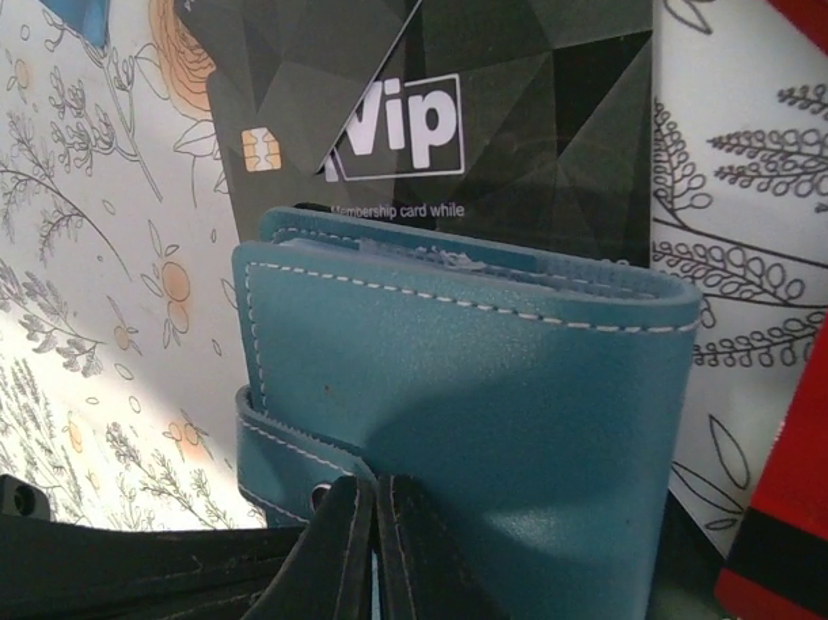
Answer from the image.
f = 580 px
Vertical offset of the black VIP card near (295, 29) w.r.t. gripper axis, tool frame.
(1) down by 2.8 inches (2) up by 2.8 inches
2
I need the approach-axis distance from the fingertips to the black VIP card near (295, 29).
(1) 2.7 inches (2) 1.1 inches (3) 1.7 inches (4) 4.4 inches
3
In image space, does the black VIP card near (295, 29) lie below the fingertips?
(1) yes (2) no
2
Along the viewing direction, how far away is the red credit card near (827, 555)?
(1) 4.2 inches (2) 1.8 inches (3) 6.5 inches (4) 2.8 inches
4
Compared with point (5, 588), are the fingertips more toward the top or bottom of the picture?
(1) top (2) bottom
1
